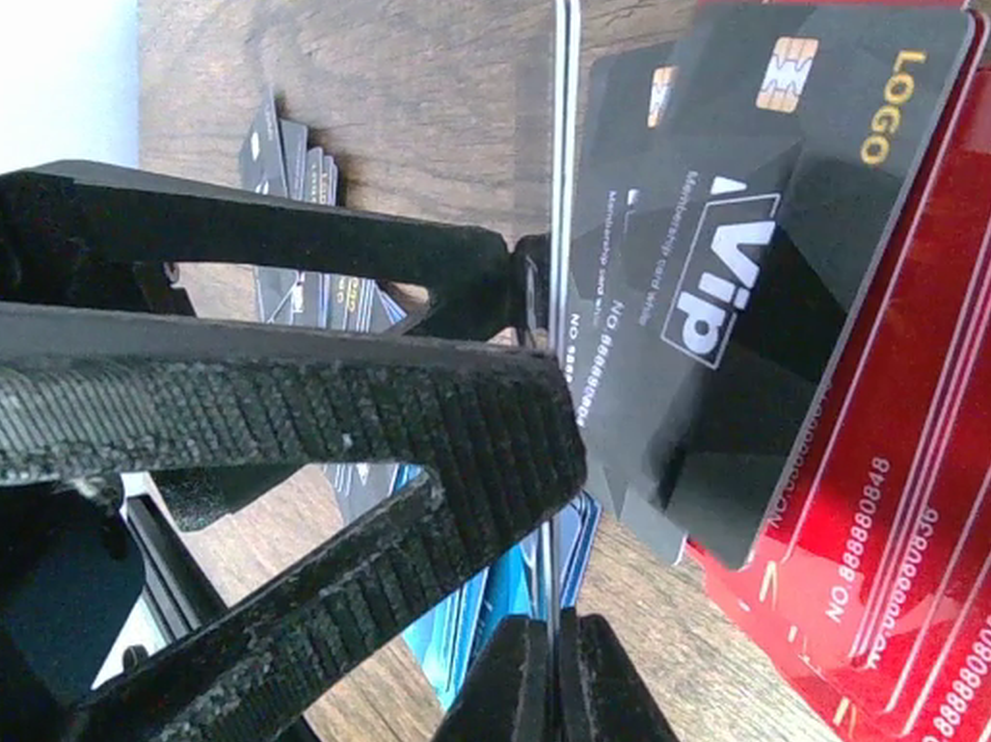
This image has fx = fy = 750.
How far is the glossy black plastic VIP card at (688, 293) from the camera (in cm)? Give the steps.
Real size ≈ 9.5 cm
Endpoints: (608, 484), (809, 6)
Size in the image = sqrt((809 - 608)^2 + (484 - 6)^2) = 519 px
Depth = focal length * real size / size in the image = 750 * 9.5 / 519 = 13.7 cm
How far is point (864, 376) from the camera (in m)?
0.111
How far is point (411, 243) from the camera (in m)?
0.120
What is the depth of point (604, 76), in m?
0.158
